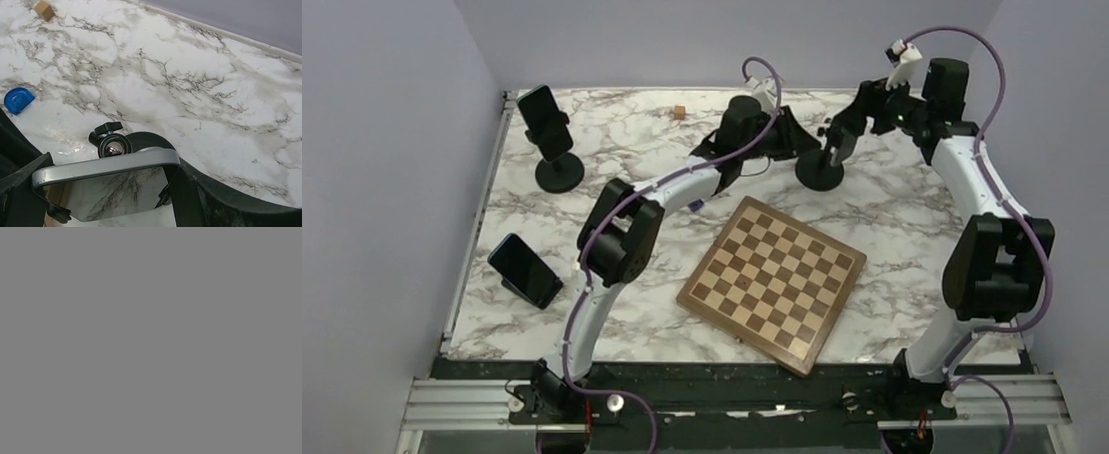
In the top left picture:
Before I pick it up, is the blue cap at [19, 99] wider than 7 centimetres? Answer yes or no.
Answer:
No.
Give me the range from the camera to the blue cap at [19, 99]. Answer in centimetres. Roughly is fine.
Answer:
The camera is 41 centimetres from the blue cap at [19, 99].
